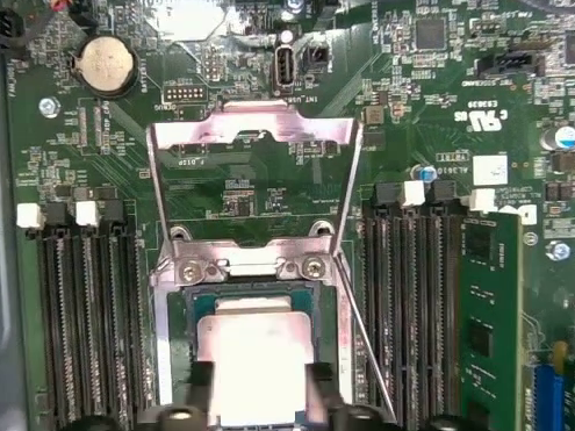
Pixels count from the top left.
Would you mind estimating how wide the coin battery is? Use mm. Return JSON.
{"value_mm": 24}
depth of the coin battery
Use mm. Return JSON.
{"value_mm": 169}
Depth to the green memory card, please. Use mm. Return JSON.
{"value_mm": 161}
